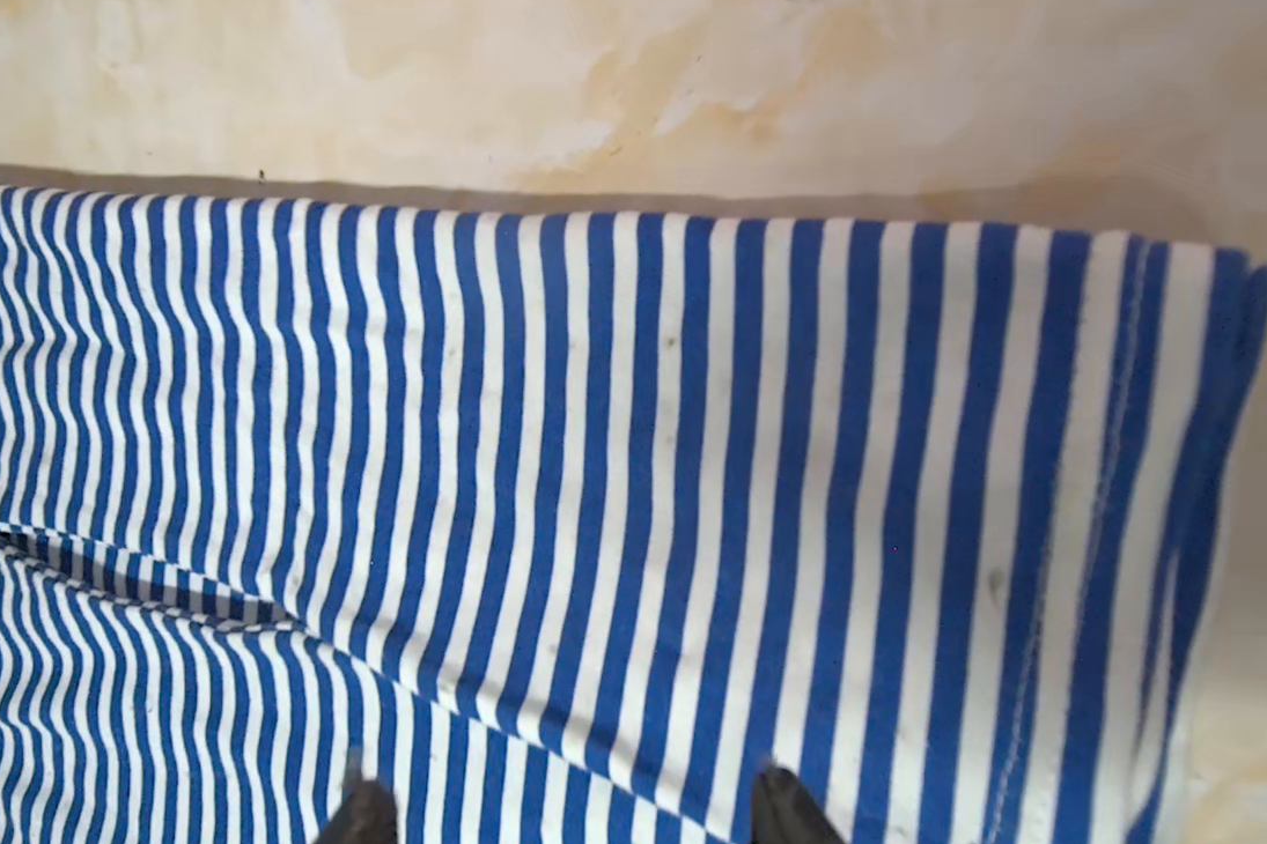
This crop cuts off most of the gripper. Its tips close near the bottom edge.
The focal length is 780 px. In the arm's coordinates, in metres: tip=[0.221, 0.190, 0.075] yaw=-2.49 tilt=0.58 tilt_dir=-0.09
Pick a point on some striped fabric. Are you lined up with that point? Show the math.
Striped fabric: at (567, 513)
Going straight down, the gripper lands at: (706, 626)
Offset right in the image ≈ -0.029 m
Offset up in the image ≈ 0.017 m
Image right, in the arm's axes = (cos(yaw), sin(yaw)) = (cos(-2.49), sin(-2.49)) = (-0.795, -0.606)
Image up, in the arm's axes = (-sin(yaw), cos(yaw)) = (0.606, -0.795)
Move = offset right * image right + offset up * image up = -0.029 * (-0.795, -0.606) + 0.017 * (0.606, -0.795) = (0.033, 0.004) m
Target = tip + move = (0.221, 0.190) + (0.033, 0.004) = (0.254, 0.194) m
Length of the move = sqrt(0.033^2 + 0.004^2) = 0.033 m
Lined up (within 0.02 m)? 0.033 >= 0.02, so no
